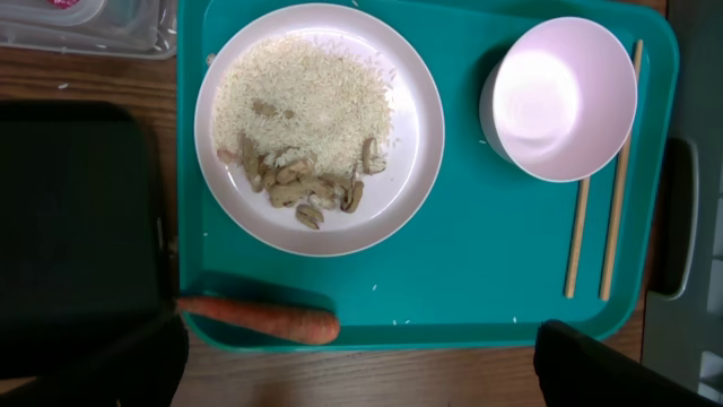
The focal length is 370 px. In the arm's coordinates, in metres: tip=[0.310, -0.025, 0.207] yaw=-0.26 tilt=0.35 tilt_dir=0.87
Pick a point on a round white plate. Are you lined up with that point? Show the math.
Round white plate: at (324, 23)
Where the gripper would land: (322, 212)
Gap right in the image ≈ 0.002 m
Gap up in the image ≈ 0.141 m
Image right, in the arm's axes = (cos(yaw), sin(yaw)) = (cos(-0.26), sin(-0.26)) = (0.966, -0.257)
Image up, in the arm's axes = (-sin(yaw), cos(yaw)) = (0.257, 0.966)
Move = gap right · image right + gap up · image up = 0.002 · (0.966, -0.257) + 0.141 · (0.257, 0.966) = (0.038, 0.136) m
Goal = tip + move = (0.310, -0.025) + (0.038, 0.136) = (0.348, 0.111) m
Distance to move = √(0.038² + 0.136²) = 0.141 m
Lined up (within 0.02 m)? 0.141 ≥ 0.02, so no
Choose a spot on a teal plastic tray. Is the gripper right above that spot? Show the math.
Teal plastic tray: at (463, 276)
Where the gripper would land: (322, 212)
Gap right in the image ≈ 0.127 m
Gap up in the image ≈ -0.061 m
Image right, in the arm's axes = (cos(yaw), sin(yaw)) = (cos(-0.26), sin(-0.26)) = (0.966, -0.257)
Image up, in the arm's axes = (-sin(yaw), cos(yaw)) = (0.257, 0.966)
Move = gap right · image right + gap up · image up = 0.127 · (0.966, -0.257) + (-0.061) · (0.257, 0.966) = (0.107, -0.092) m
Goal = tip + move = (0.310, -0.025) + (0.107, -0.092) = (0.417, -0.117) m
Distance to move = √(0.107² + (-0.092)²) = 0.141 m
Lined up (within 0.02 m)? 0.141 ≥ 0.02, so no
